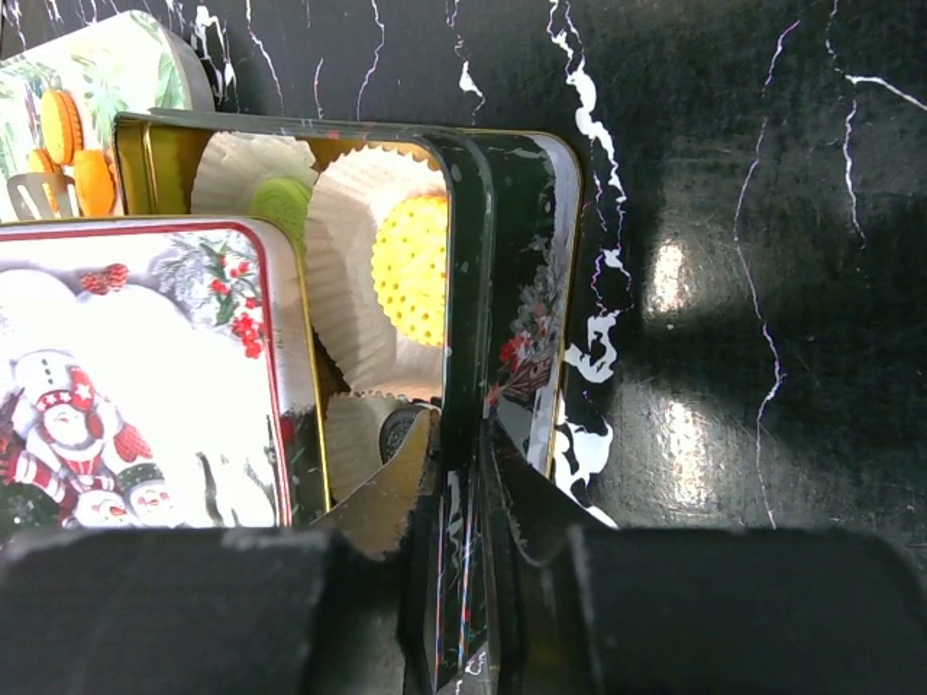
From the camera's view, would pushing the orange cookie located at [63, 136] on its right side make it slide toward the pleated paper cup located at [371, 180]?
no

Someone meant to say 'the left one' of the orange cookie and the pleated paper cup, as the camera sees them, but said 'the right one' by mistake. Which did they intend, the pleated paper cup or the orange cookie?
the orange cookie

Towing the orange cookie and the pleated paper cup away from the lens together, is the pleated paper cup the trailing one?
yes

